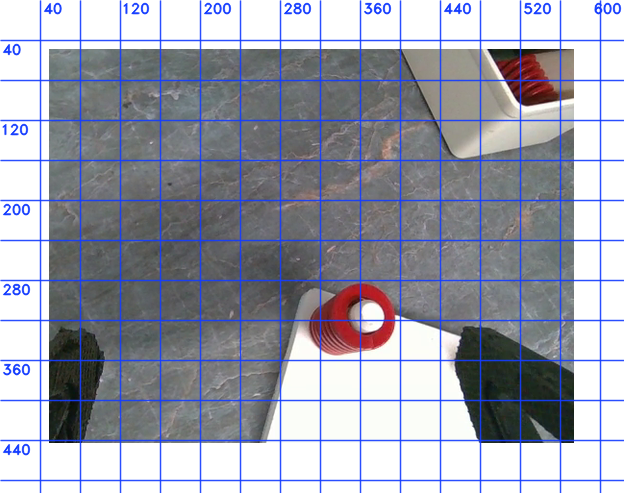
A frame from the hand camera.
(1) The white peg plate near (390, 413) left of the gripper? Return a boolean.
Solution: false
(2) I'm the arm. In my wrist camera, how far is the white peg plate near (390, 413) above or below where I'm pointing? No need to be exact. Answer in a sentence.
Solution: Shift 11 centimeters down to line up.
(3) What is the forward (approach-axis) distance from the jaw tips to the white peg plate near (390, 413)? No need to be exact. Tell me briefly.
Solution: Roughly 7 centimeters ahead of the tips.
